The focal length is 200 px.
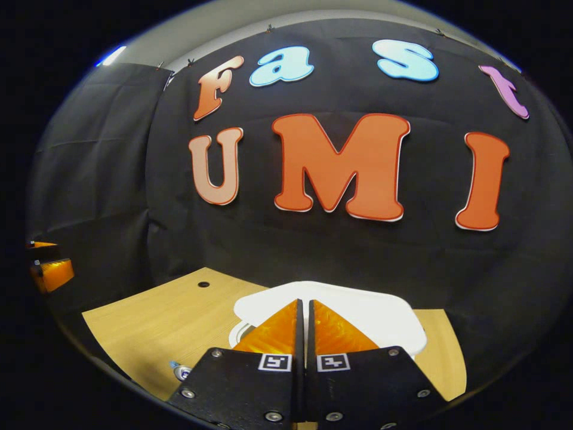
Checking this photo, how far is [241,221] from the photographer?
613mm

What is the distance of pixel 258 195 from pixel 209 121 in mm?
362

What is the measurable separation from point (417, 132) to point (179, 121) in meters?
0.85

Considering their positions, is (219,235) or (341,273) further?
(219,235)

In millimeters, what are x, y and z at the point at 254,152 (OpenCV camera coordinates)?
(-91, -197, 503)

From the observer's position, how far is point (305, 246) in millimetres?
524

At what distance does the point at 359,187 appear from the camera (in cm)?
39.8

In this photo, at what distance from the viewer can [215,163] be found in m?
0.59

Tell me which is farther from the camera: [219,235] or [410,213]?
[219,235]

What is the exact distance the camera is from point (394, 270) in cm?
41.9

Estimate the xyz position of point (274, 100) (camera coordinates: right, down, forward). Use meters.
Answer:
(-0.039, -0.352, 0.428)

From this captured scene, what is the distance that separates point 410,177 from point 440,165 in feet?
0.27

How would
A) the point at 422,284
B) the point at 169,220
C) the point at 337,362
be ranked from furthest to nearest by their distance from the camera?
the point at 169,220, the point at 422,284, the point at 337,362

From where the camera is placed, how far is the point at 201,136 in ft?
1.93

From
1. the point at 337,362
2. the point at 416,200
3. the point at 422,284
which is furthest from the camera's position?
the point at 422,284

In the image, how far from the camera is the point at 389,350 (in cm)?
5.8

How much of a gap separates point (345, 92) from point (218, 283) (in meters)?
0.82

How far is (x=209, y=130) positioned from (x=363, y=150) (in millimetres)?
512

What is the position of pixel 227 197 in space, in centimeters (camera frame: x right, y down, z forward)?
(-19.4, -6.4, 60.5)

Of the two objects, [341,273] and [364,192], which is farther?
[341,273]

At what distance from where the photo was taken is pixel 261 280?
0.67m

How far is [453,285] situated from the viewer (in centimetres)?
33.9

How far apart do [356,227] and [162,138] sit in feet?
2.85
